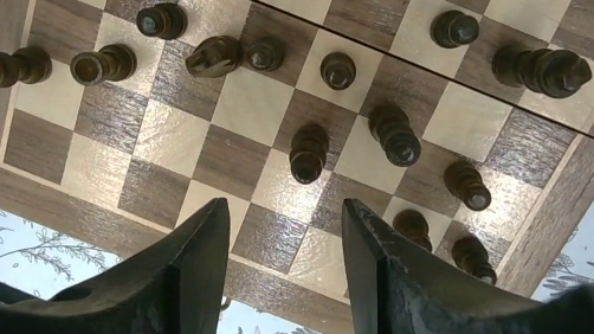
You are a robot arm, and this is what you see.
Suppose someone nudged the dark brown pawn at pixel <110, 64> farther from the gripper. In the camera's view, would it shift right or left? left
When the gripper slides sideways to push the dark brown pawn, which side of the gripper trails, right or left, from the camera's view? right
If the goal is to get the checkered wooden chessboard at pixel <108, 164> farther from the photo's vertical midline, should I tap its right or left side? right
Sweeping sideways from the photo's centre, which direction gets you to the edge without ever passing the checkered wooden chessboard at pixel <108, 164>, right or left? right
